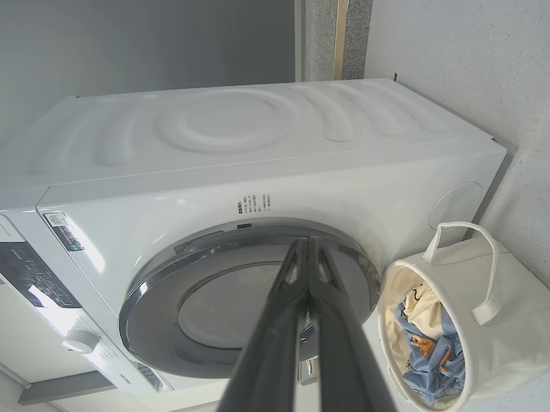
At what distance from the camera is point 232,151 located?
1.510 ft

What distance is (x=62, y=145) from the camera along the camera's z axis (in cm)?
51.8

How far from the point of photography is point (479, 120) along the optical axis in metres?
0.546

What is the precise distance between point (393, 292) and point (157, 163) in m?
0.542

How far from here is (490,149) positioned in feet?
1.510

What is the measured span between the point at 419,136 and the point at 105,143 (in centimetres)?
53.9

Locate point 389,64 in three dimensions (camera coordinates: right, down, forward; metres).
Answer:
(0.348, -0.435, 0.858)

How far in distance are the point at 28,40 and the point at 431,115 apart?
1414 millimetres

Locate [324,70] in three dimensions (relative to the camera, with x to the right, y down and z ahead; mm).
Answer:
(184, -507, 1076)

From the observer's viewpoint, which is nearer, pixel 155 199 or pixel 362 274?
pixel 155 199

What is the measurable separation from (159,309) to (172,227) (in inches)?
6.08

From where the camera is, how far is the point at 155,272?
16.72 inches

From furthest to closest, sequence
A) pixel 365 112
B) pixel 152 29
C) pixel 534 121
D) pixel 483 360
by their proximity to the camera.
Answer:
1. pixel 152 29
2. pixel 365 112
3. pixel 534 121
4. pixel 483 360

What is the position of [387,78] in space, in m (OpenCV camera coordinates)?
(0.339, -0.389, 0.853)

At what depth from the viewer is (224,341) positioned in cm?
62.9

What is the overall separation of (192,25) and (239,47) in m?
0.193

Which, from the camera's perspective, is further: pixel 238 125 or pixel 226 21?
pixel 226 21

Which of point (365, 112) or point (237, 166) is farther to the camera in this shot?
point (365, 112)

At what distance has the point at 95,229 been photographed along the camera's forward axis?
0.428m

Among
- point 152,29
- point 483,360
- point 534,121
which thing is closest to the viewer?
point 483,360

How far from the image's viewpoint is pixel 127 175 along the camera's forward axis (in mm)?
433

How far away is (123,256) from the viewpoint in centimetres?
46.2

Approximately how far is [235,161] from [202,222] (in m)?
0.106
